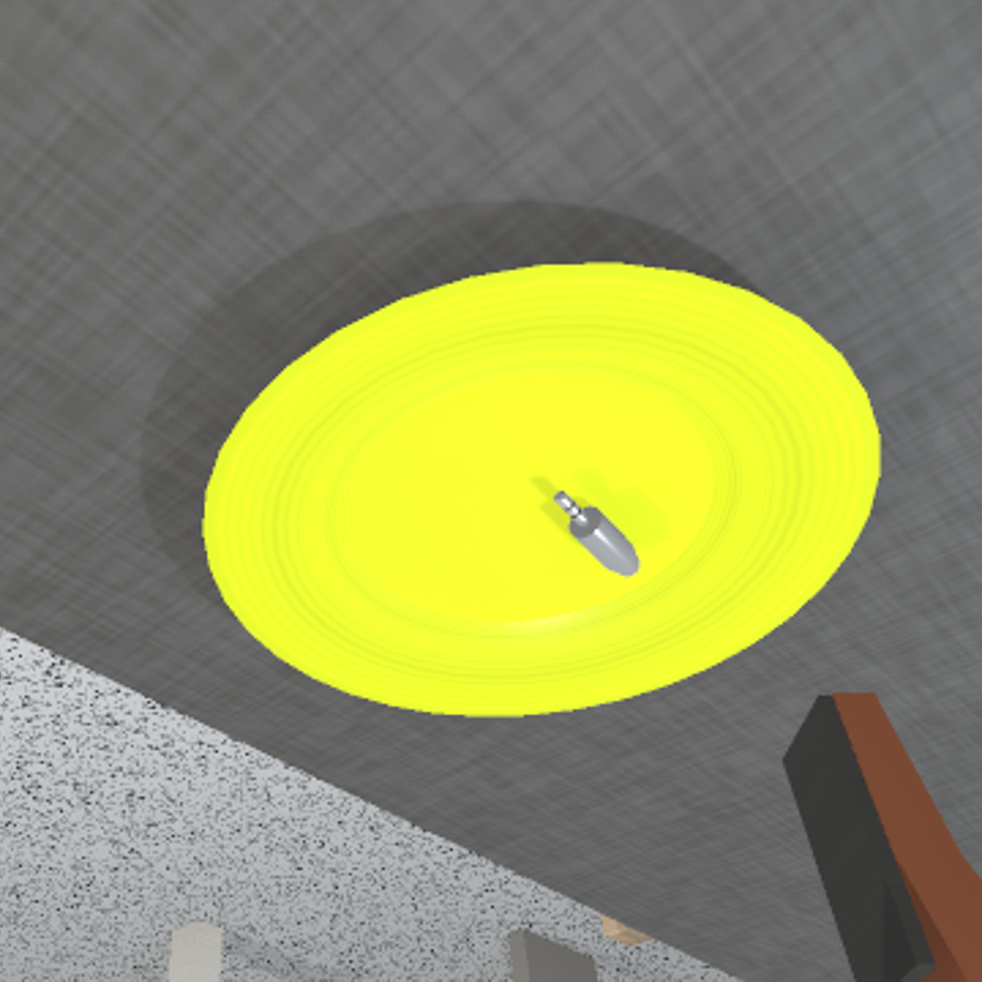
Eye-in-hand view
Left/right offset of the plate @ (462, 465) with respect to the end effector?
=> Right by 2.8 cm
I want to know the distance between the gripper fingertips and the plug @ (598, 536).
=> 16.6 cm
how far ahead along the gripper direction is the plate @ (462, 465)
=> 12.7 cm
How far ahead of your fingertips is the spot at (751, 36), counting only the way the gripper faces?
=> 13.1 cm
